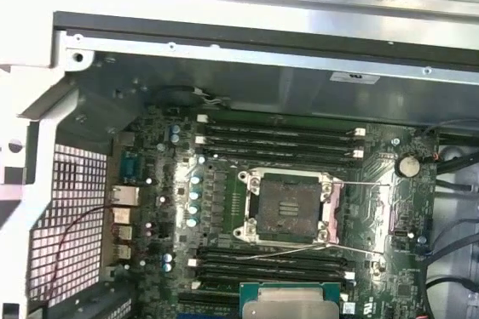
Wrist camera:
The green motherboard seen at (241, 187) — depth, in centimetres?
33.2
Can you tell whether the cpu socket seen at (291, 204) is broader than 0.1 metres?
No
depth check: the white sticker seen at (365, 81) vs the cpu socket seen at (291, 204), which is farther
cpu socket
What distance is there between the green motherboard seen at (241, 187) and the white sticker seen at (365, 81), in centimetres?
15.6
